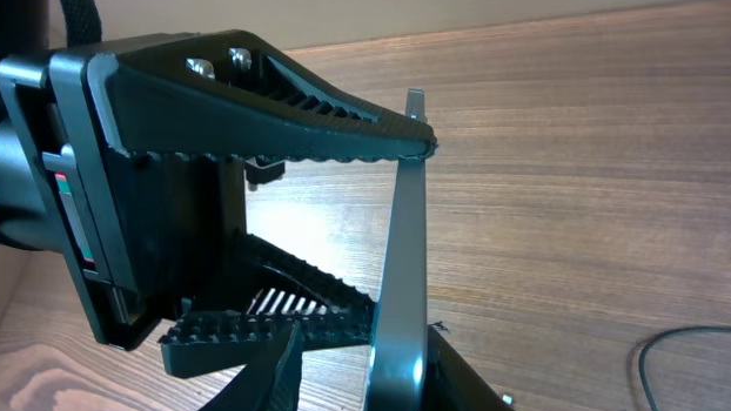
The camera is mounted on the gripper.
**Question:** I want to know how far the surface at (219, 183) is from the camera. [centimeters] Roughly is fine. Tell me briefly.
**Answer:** About 15 cm from the camera.

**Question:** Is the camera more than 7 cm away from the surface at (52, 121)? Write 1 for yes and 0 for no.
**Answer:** 1

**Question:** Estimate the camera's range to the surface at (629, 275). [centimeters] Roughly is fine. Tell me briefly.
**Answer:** 38 cm, roughly.

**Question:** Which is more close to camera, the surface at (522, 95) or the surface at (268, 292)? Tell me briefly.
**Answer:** Should be the surface at (268, 292).

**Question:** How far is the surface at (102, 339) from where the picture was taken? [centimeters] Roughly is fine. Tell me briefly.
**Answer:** 13 cm.

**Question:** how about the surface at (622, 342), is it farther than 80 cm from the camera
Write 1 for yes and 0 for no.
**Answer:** 0

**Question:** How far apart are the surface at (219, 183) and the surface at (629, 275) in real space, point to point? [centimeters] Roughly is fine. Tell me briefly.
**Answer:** 41 cm or so.

